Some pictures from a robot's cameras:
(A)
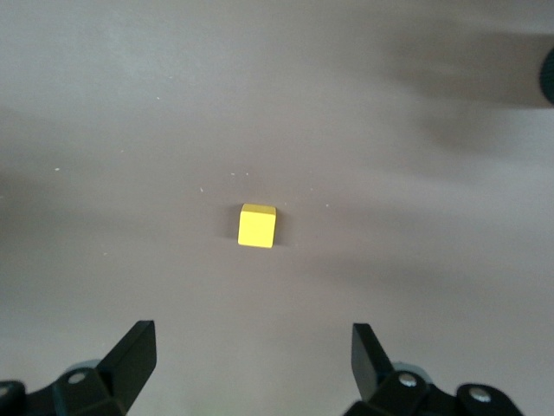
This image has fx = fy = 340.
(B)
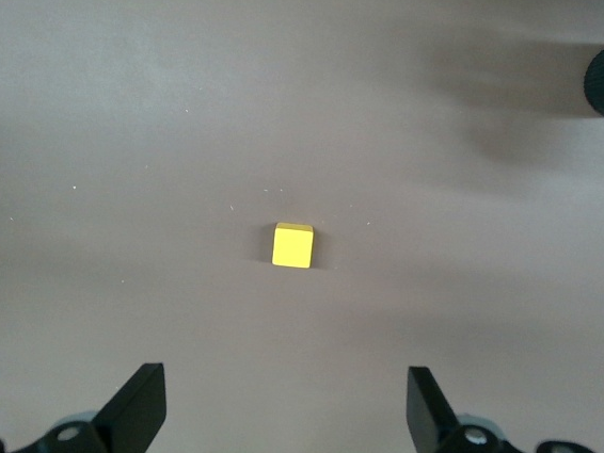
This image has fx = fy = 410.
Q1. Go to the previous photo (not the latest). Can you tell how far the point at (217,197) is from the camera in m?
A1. 0.52 meters.

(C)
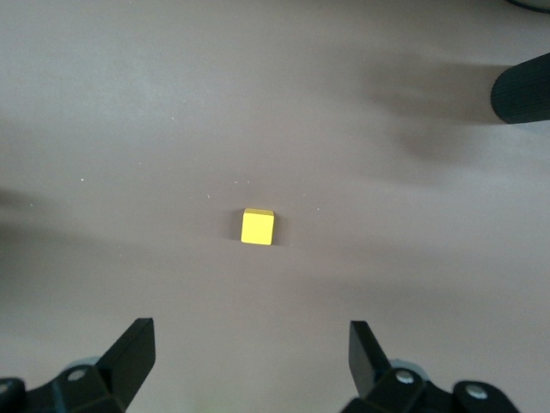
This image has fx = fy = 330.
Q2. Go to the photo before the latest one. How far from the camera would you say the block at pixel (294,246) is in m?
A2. Maybe 0.55 meters.

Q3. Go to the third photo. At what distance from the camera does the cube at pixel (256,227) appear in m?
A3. I'd estimate 0.55 meters.

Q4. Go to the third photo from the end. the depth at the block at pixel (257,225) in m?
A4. The depth is 0.48 meters.

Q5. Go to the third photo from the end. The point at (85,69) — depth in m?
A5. Around 0.47 meters.

